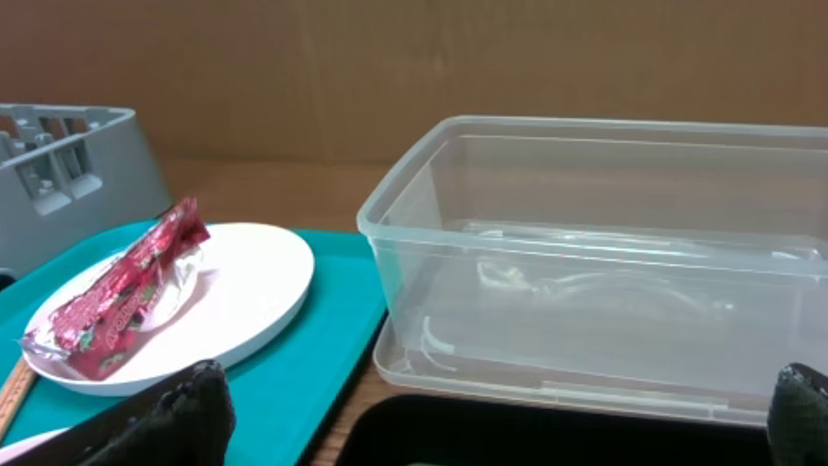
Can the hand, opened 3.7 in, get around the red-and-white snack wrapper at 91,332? yes
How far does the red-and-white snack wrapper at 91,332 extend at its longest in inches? It's about 5.1 in long.
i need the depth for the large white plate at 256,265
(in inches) 18.1 in, roughly.
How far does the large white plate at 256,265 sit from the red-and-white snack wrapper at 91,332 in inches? Around 5.2 in.
